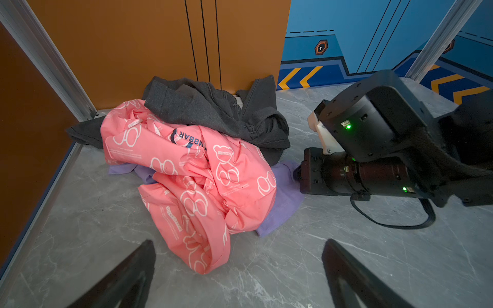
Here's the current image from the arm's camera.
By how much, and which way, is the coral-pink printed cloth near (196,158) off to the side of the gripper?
left by 6.6 cm
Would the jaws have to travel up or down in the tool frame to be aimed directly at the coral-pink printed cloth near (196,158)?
down
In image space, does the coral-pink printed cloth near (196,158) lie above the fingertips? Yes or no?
yes
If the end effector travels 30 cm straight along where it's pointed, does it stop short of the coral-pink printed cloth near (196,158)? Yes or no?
no
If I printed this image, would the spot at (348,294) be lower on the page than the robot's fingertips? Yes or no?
yes
